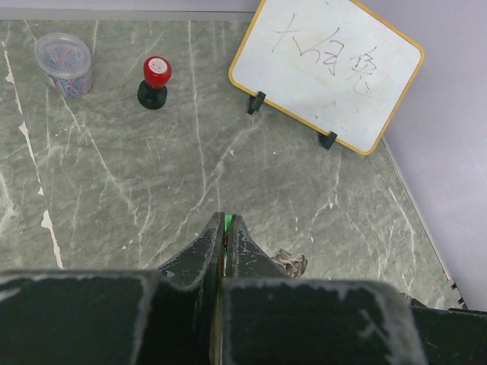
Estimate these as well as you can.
Estimate the distance from the camera to the red-capped knob.
Options: 37.6 centimeters | 24.5 centimeters | 88.9 centimeters | 57.8 centimeters

37.6 centimeters

how wide the red-capped knob is?
Options: 3.4 centimeters | 7.5 centimeters | 16.4 centimeters | 1.6 centimeters

3.4 centimeters

